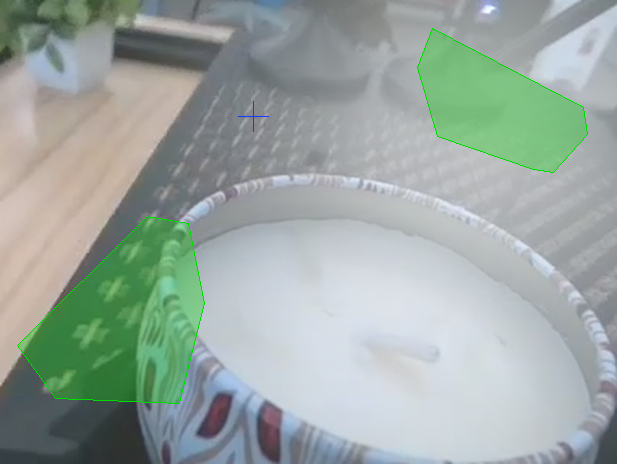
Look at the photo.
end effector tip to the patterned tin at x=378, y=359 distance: 2.9 centimetres
